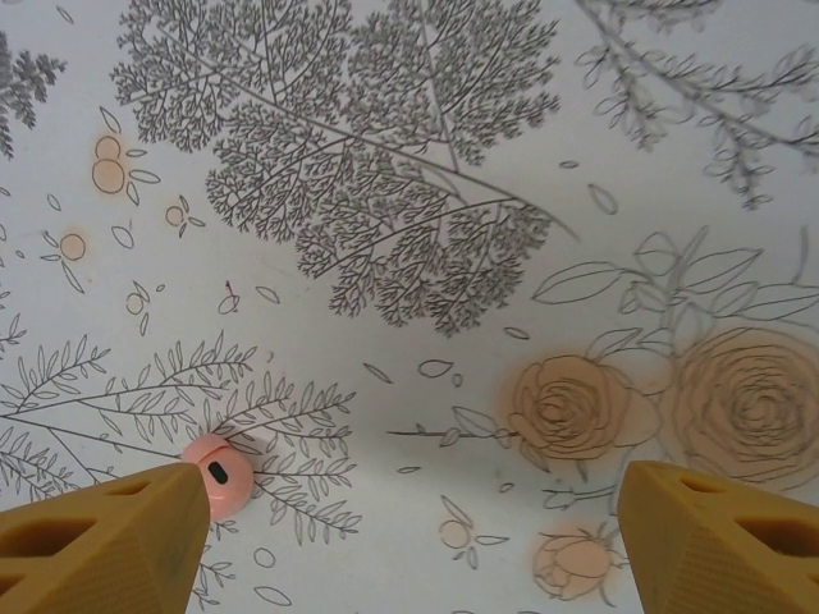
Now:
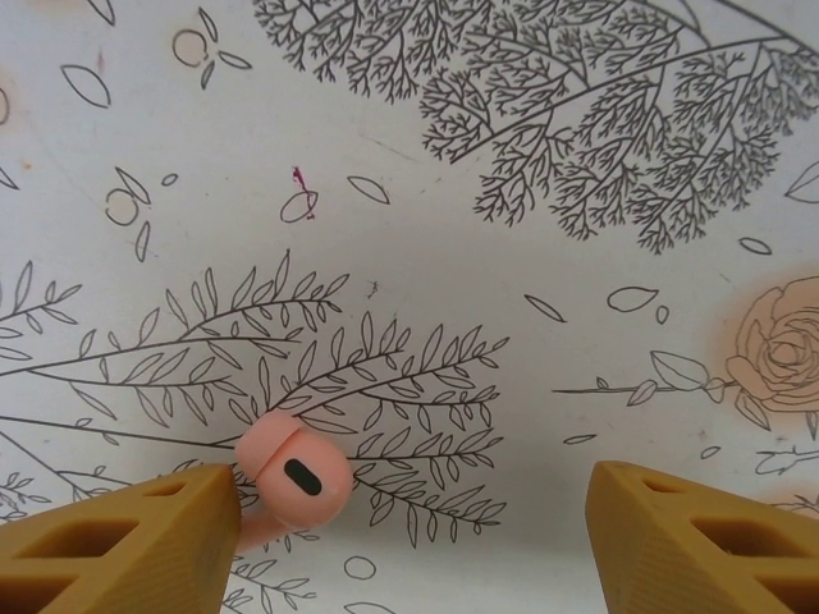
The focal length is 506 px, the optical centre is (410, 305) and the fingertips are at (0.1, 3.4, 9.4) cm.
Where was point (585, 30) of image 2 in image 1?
[389, 198]
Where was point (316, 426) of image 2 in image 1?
[237, 447]
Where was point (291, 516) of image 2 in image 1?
[210, 503]
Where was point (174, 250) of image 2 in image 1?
[160, 329]
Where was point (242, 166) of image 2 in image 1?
[198, 280]
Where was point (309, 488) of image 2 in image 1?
[220, 479]
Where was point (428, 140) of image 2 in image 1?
[300, 265]
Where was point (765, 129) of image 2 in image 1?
[511, 255]
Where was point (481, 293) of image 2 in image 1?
[336, 361]
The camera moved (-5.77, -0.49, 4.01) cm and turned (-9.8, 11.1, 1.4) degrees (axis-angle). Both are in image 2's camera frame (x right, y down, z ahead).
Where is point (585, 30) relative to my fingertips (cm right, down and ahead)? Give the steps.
In image 1: (389, 198)
Lens distortion: small
Corrected for the turn = (389, 198) rotated by (9.8, -11.1, -1.4) degrees = (281, 100)
Parallax in x = 281 − 585 = -304 px
Pixels from centre = 281 − 410 = -129 px
Depth = (focal length × move right − pixels from centre × move ahead) ÷ parallax = (506 × (-5.77) − (-129) × 4.01) ÷ (-304) = (-2919.62 − (-517.29)) ÷ (-304) = -2402.33 ÷ (-304) = 7.9 cm
Right of the camera = (x − centre x) × depth ÷ focal length = (585 − 410) × 7.9 ÷ 506 = 2.7 cm
Down from the camera = (y − centre y) × depth ÷ focal length = (30 − 305) × 7.9 ÷ 506 = -4.3 cm
Offset = (right, down, depth) − fingertips = (2.7, -4.3, 7.9) − (0.1, 3.4, 9.4) = (2.6, -7.7, -1.5) cm
Between the fingers? no
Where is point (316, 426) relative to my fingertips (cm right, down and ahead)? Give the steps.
In image 1: (237, 447)
Lens distortion: small
Corrected for the turn = (237, 447) rotated by (9.8, -11.1, -1.4) degrees = (129, 371)
Parallax in x = 129 − 316 = -187 px
Pixels from centre = 129 − 410 = -281 px
Depth = (focal length × move right − pixels from centre × move ahead) ÷ parallax = (506 × (-5.77) − (-281) × 4.01) ÷ (-187) = (-2919.62 − (-1126.81)) ÷ (-187) = -1792.81 ÷ (-187) = 9.6 cm
Right of the camera = (x − centre x) × depth ÷ focal length = (316 − 410) × 9.6 ÷ 506 = -1.8 cm
Down from the camera = (y − centre y) × depth ÷ focal length = (426 − 305) × 9.6 ÷ 506 = 2.3 cm
Offset = (right, down, depth) − fingertips = (-1.8, 2.3, 9.6) − (0.1, 3.4, 9.4) = (-1.9, -1.1, 0.2) cm
Between the fingers? maybe
